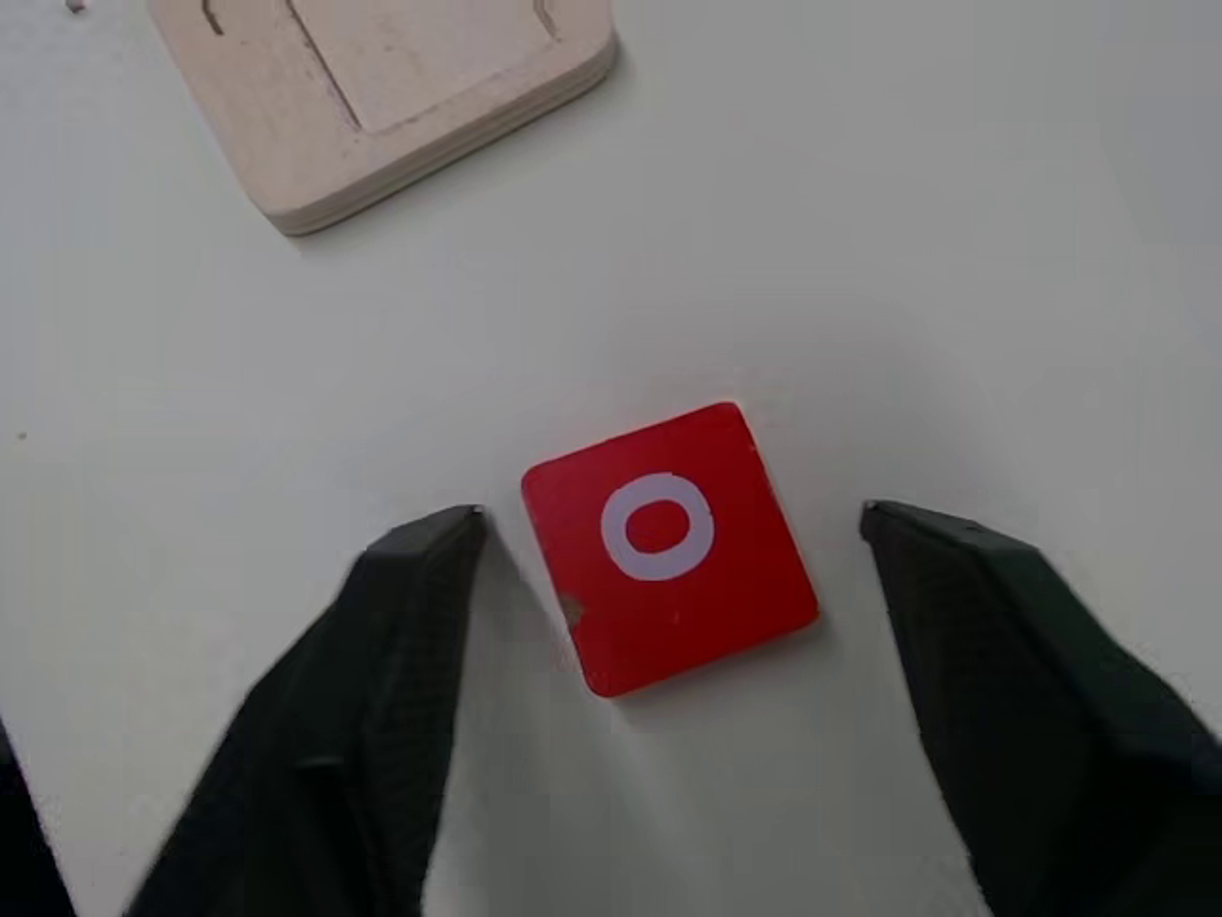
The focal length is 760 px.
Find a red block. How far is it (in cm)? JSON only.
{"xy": [673, 554], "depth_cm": 10.0}
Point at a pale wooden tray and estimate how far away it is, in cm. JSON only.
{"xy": [337, 100], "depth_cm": 11.3}
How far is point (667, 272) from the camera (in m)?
0.116
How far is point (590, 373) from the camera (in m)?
0.113
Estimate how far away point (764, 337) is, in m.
0.115
